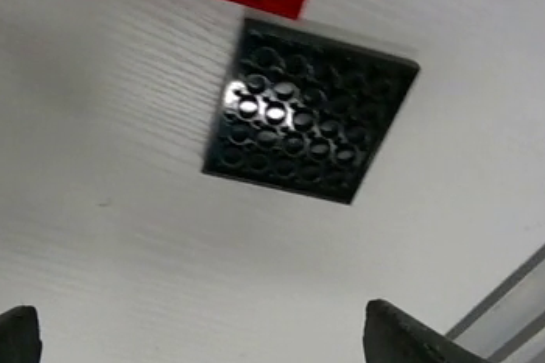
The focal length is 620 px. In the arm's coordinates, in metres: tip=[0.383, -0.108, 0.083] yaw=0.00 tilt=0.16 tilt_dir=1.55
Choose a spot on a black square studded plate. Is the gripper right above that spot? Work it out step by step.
Black square studded plate: pixel (310, 100)
Where the gripper would land: (205, 177)
Gap right in the picture ≈ 0.031 m
Gap up in the picture ≈ 0.028 m
Picture right, in the arm's axes = (cos(yaw), sin(yaw)) = (cos(0.00), sin(0.00)) = (1.000, 0.000)
Picture up, in the arm's axes = (-sin(yaw), cos(yaw)) = (0.000, 1.000)
Move = gap right × picture right + gap up × picture up = 0.031 × (1.000, 0.000) + 0.028 × (0.000, 1.000) = (0.031, 0.028) m
Goal = tip + move = (0.383, -0.108) + (0.031, 0.028) = (0.414, -0.080) m
Length of the move = √(0.031² + 0.028²) = 0.042 m
Lined up (within 0.02 m)? 0.042 ≥ 0.02, so no
